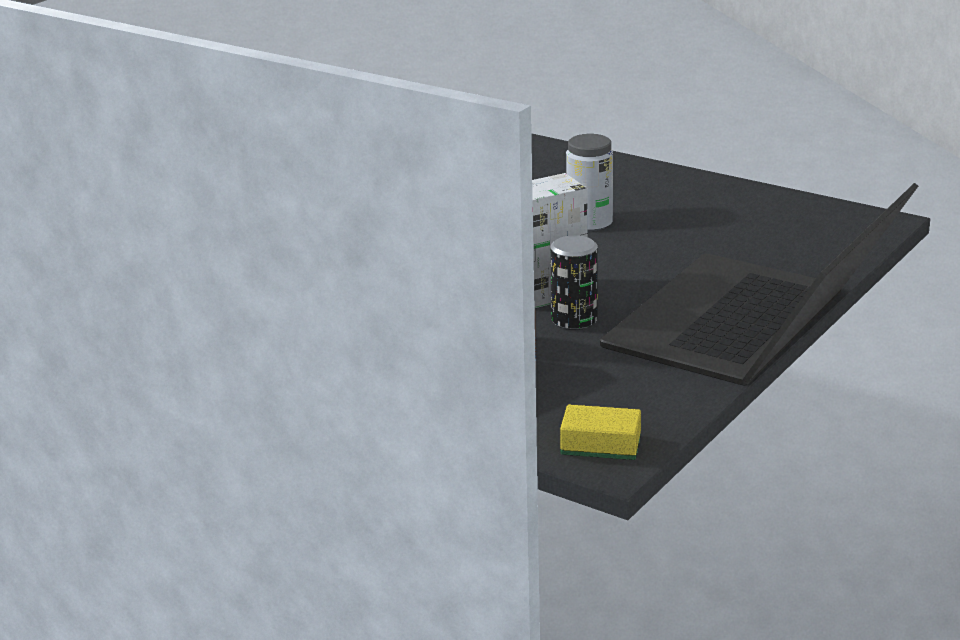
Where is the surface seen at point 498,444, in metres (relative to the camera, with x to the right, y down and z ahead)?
(0.019, 0.129, 1.690)

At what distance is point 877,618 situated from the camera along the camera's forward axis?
3.191 meters

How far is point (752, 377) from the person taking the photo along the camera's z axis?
2.168 meters

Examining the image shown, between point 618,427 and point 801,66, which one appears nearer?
point 618,427

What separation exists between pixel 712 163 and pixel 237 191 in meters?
3.725

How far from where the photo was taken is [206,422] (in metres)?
1.961

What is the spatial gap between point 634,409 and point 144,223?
644 millimetres

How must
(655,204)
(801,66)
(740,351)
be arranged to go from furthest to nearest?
(801,66) → (655,204) → (740,351)

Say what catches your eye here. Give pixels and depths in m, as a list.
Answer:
- sponge [601, 432]: 2.002 m
- can [574, 282]: 2.285 m

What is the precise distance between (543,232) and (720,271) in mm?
299

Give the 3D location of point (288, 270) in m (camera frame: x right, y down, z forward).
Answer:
(-0.208, -0.054, 1.770)

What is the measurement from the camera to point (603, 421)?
6.632ft

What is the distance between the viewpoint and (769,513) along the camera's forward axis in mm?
3524

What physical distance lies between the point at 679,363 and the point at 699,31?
460.2 centimetres

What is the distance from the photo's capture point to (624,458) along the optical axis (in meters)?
2.012

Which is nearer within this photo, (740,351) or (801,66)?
(740,351)

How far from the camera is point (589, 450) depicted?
2.016 m

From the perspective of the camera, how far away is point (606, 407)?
205.2cm
